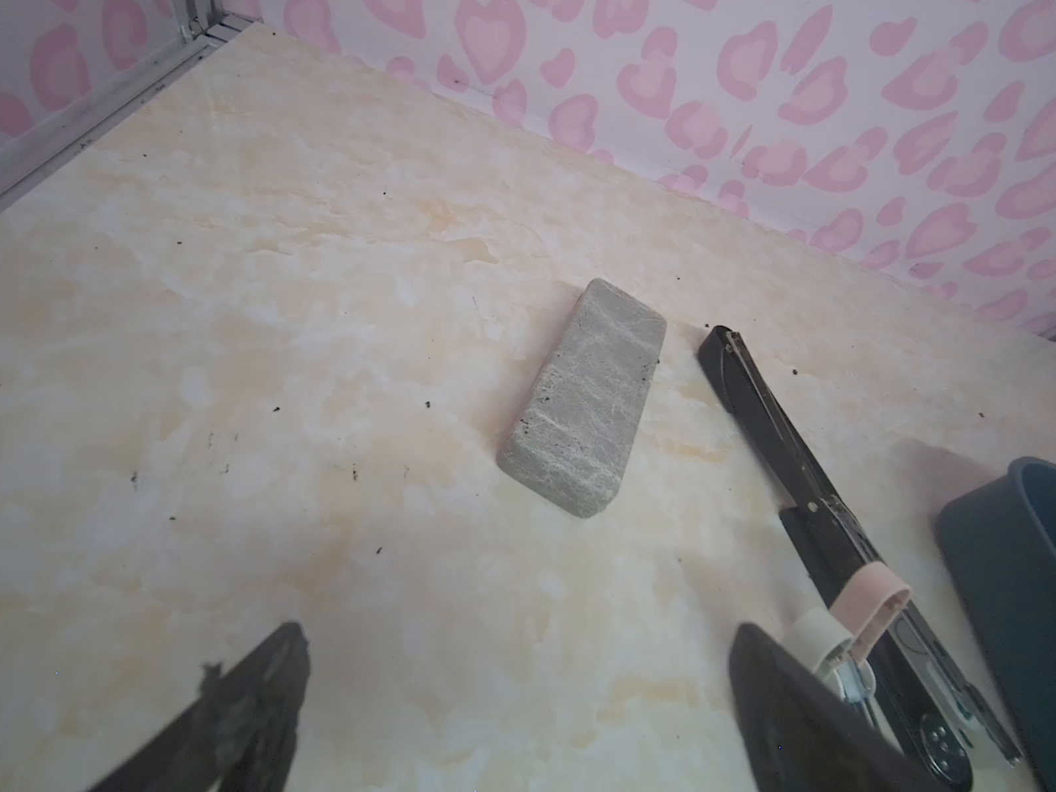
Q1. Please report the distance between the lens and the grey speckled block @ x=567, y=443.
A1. Around 9.5 inches.

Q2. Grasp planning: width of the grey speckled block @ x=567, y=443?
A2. Around 2.6 inches.

